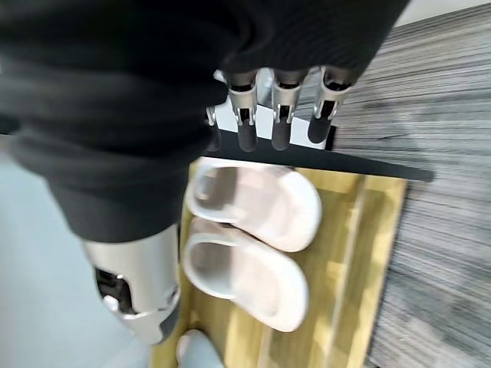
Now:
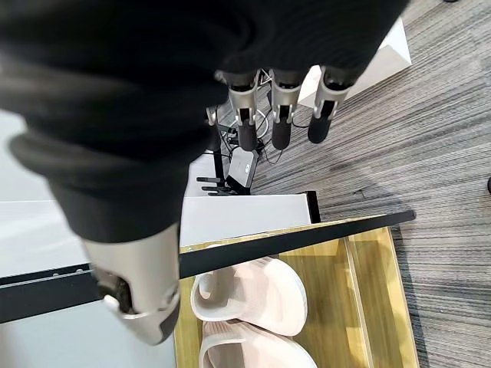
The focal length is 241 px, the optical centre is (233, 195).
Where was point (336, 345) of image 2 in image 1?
[313, 273]
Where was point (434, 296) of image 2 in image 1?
[413, 257]
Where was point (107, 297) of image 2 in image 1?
on the gripper
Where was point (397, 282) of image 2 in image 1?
[386, 236]
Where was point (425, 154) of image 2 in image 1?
[478, 114]
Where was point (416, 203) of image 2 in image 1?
[441, 166]
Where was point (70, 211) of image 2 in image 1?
on the gripper
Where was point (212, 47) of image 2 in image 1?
on the gripper
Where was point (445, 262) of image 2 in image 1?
[440, 230]
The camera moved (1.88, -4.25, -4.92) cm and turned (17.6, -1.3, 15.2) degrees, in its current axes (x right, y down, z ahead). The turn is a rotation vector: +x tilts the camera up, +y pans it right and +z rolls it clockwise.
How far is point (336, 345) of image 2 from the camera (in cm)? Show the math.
Same point in image 1: (313, 273)
Lens distortion: small
Corrected for the turn = (313, 273) rotated by (-17.6, 1.3, -15.2) degrees = (363, 337)
Disparity in x = 363 - 336 = 27 px
Pixels from centre = 363 - 233 = 130 px
Depth = (focal length * move right - pixels from centre * move ahead) / disparity = (241 * 1.88 - 130 * (-4.92)) / 27 = (453.08 - (-639.6)) / 27 = 1092.68 / 27 = 40.5 cm
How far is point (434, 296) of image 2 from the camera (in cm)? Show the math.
Same point in image 1: (413, 257)
Lens distortion: small
Corrected for the turn = (413, 257) rotated by (-17.6, 1.3, -15.2) degrees = (463, 286)
Disparity in x = 463 - 434 = 29 px
Pixels from centre = 463 - 233 = 230 px
Depth = (focal length * move right - pixels from centre * move ahead) / disparity = (241 * 1.88 - 230 * (-4.92)) / 29 = (453.08 - (-1131.6)) / 29 = 1584.68 / 29 = 54.6 cm
